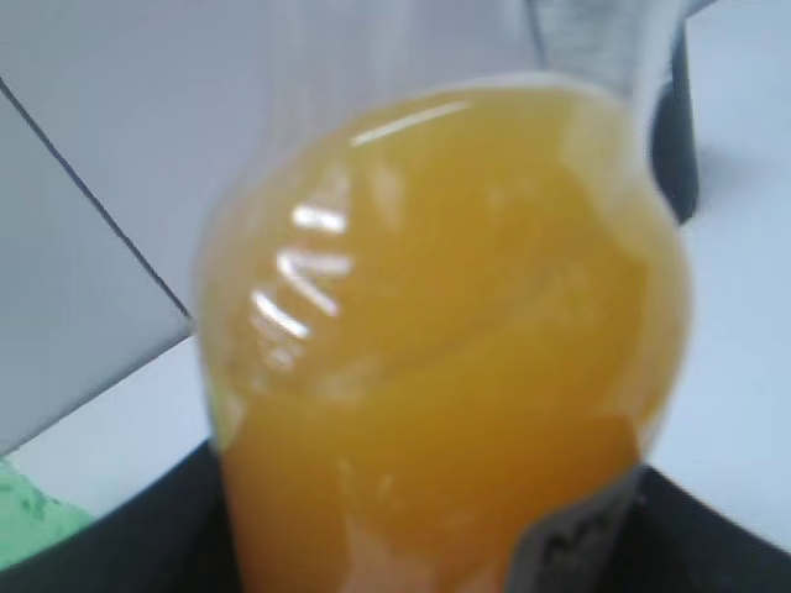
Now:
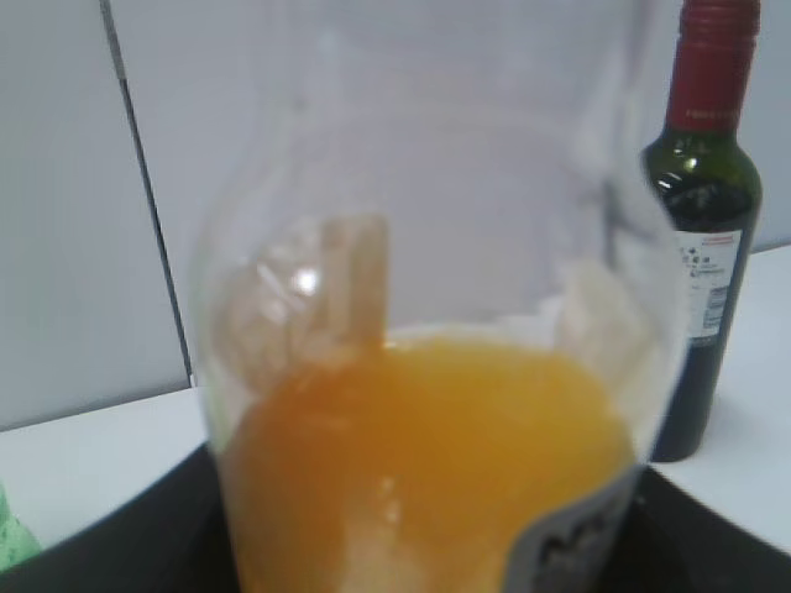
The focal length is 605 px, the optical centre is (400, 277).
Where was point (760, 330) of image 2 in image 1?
[765, 43]
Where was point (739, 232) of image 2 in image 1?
out of view
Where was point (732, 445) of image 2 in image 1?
[754, 173]
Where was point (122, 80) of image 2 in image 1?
out of view
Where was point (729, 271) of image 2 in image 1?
out of view
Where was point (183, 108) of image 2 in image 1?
[57, 52]
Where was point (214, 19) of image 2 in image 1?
out of view
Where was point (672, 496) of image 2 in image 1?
on the gripper
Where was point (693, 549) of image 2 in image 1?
on the gripper
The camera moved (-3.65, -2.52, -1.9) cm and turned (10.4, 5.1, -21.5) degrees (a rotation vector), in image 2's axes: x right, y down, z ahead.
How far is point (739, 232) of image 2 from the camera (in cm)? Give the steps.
Same point in image 1: out of view, so can't triangulate
Estimated depth ≈ 26.1 cm
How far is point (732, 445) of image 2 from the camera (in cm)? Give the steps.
Same point in image 1: (754, 173)
Lens distortion: small
With the camera's turn undone = (754, 173) rotated by (-10.4, -5.1, 21.5) degrees = (680, 405)
Shift in x = 680 − 732 = -52 px
Pixels from centre = 680 − 400 = 280 px
Depth = (focal length × move right − pixels from centre × move ahead) ÷ shift = (605 × (-3.65) − 280 × (-1.9)) ÷ (-52) = (-2208.25 − (-532)) ÷ (-52) = -1676.25 ÷ (-52) = 32.2 cm
